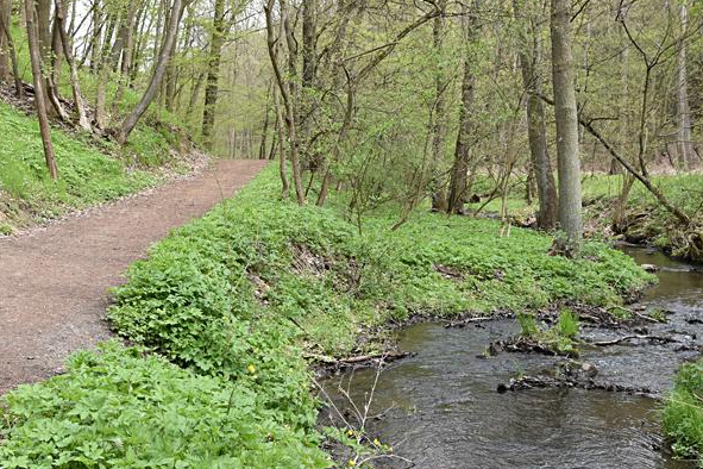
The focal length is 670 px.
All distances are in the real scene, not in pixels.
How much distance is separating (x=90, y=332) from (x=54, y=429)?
7.92ft

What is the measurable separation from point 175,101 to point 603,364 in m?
26.9

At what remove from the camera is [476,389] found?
7.39 meters

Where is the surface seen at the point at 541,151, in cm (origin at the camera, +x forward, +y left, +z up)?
(1579, -417, 184)

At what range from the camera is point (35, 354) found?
16.4 feet

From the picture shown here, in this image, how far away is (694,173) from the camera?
64.3 feet

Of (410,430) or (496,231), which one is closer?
(410,430)

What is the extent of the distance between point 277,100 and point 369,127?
1916 mm

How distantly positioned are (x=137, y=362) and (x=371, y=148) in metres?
9.31

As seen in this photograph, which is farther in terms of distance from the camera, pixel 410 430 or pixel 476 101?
pixel 476 101

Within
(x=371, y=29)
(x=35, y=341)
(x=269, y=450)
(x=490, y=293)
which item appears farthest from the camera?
(x=371, y=29)

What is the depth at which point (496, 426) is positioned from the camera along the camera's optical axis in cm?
647

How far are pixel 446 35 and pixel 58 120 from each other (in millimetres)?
9131

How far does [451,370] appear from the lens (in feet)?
26.2

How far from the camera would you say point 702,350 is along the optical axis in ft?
28.7

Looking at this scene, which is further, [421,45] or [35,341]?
[421,45]

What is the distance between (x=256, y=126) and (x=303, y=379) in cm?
3972

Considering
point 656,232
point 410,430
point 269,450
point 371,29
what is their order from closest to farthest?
point 269,450 < point 410,430 < point 371,29 < point 656,232

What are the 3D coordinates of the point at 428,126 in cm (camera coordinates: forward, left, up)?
(1318, -142, 204)

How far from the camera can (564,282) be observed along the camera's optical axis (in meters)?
11.9

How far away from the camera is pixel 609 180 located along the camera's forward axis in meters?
22.9

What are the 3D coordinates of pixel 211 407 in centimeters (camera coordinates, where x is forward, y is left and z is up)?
(405, 87, -107)

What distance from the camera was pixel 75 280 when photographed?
23.4 ft
